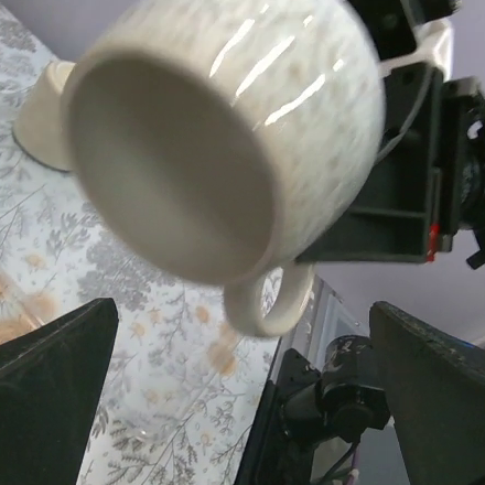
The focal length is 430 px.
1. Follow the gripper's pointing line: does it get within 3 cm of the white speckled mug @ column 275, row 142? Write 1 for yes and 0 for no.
0
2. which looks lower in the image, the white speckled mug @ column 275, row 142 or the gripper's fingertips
the gripper's fingertips
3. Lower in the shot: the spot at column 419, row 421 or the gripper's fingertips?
the spot at column 419, row 421
